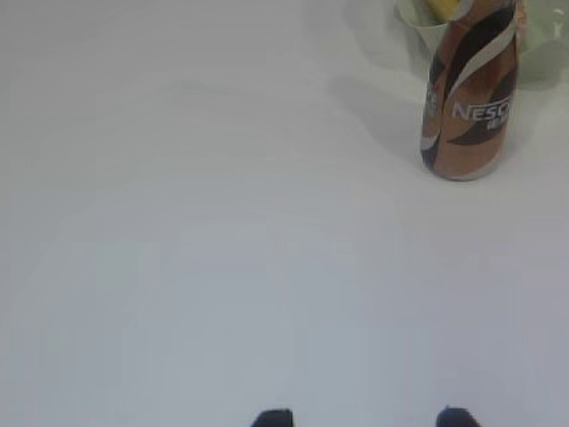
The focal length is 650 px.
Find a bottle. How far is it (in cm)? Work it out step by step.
Position in the image: (473, 67)
Edges: (429, 74), (515, 87)
Apparent size = √((515 - 429)² + (87 - 74)²) = 87 px
Actual size ≈ 5.8 cm
Distance = focal length · actual size / apparent size = 650 · 5.8 / 87 = 43.3 cm
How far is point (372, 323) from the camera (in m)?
0.41
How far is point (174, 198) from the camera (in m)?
0.47
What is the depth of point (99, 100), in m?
0.53
